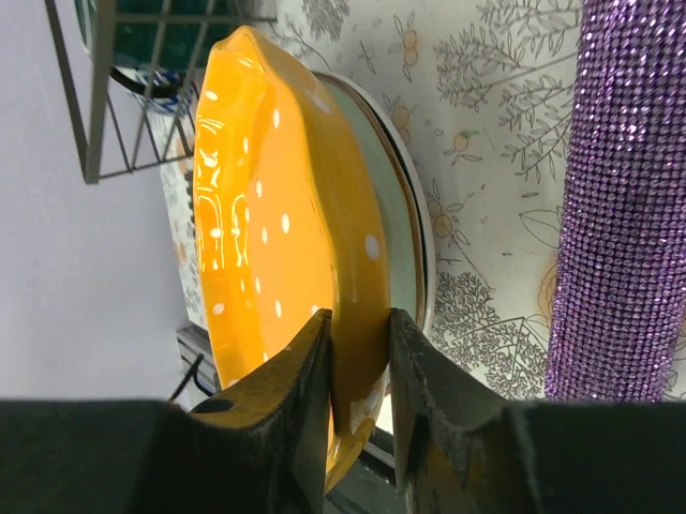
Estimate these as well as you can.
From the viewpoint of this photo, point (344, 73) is 270 mm away.
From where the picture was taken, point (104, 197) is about 713 mm away.
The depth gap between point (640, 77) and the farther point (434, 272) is 95 mm.
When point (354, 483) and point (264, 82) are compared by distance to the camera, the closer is point (264, 82).
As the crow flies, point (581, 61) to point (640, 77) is 20 mm.
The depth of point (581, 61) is 129 mm.
